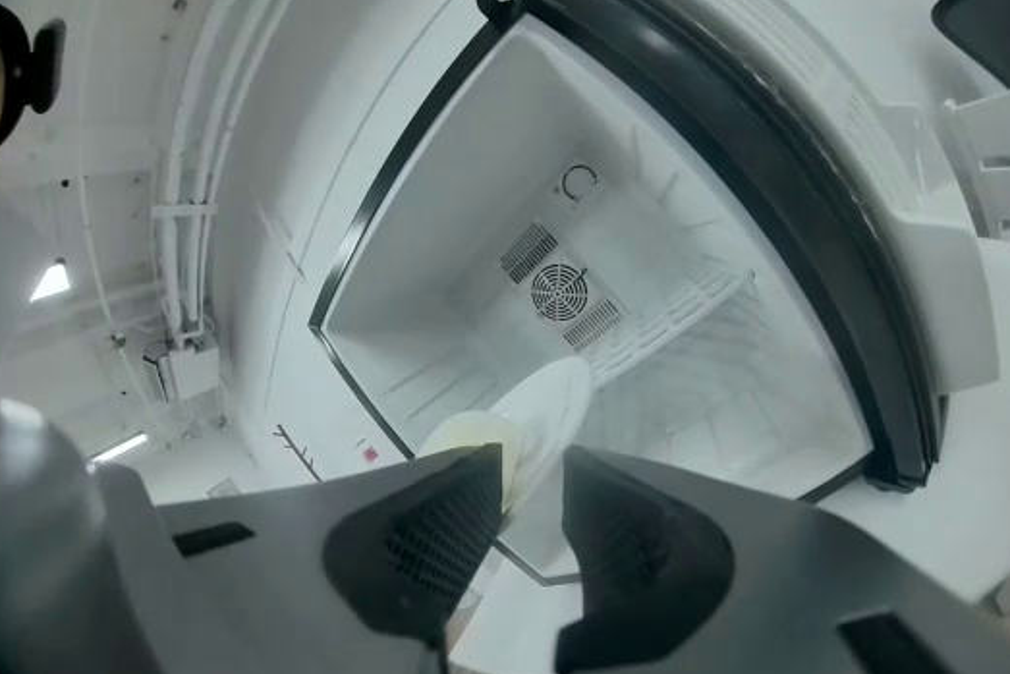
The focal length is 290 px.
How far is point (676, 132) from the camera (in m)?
0.143
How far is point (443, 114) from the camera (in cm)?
18.8
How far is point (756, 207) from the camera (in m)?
0.132
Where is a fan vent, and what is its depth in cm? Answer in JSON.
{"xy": [557, 290], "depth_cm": 39.8}
